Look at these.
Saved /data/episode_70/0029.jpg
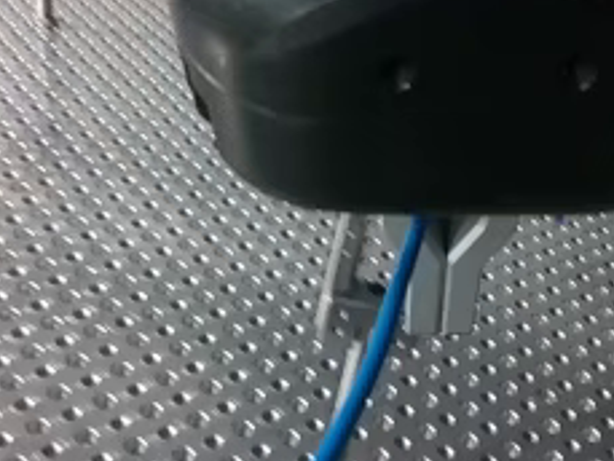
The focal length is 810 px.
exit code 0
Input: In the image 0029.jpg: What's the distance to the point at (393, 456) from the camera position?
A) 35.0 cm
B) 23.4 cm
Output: A
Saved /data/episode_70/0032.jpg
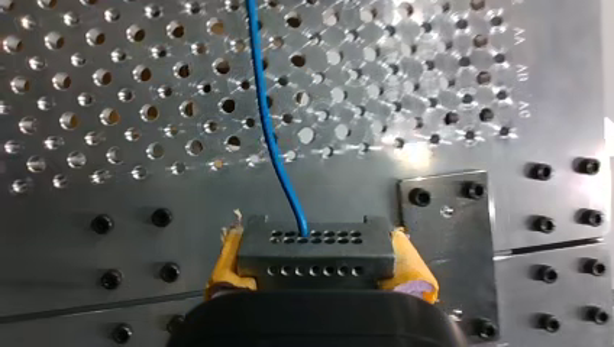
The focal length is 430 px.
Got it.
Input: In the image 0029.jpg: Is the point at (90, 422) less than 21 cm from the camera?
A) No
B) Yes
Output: A
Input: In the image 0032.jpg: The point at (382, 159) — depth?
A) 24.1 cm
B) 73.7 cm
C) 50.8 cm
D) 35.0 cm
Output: A
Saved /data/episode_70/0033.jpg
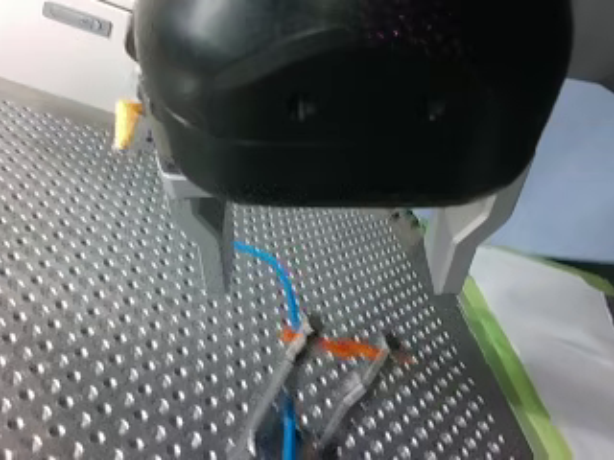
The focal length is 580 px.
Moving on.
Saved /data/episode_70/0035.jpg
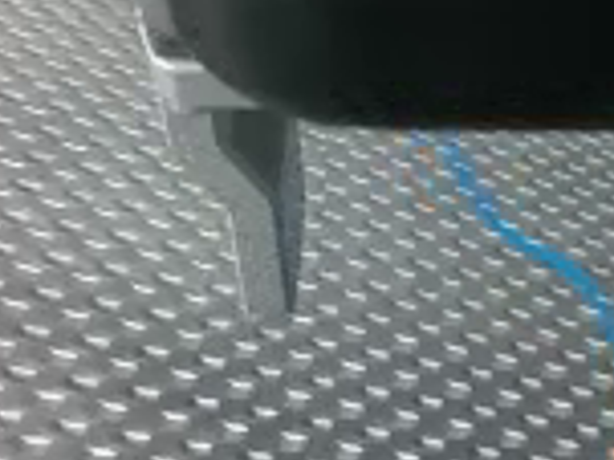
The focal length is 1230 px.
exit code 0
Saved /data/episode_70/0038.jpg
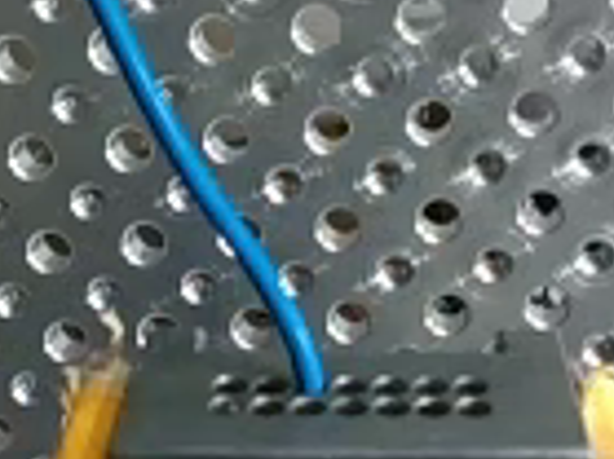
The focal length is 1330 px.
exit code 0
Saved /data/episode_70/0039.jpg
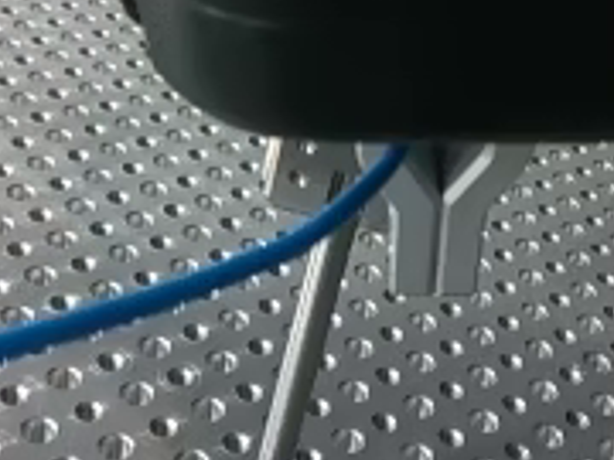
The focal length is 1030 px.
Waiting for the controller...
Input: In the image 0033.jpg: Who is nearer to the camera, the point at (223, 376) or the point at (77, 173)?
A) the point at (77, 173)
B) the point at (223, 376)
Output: B
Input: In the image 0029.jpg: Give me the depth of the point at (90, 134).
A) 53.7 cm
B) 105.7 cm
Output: A
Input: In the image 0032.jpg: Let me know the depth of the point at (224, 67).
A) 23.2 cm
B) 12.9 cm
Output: A
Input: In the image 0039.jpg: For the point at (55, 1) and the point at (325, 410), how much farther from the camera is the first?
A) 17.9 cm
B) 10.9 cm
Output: A
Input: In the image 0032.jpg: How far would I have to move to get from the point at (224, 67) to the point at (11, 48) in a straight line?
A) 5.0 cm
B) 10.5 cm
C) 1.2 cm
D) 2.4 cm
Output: B
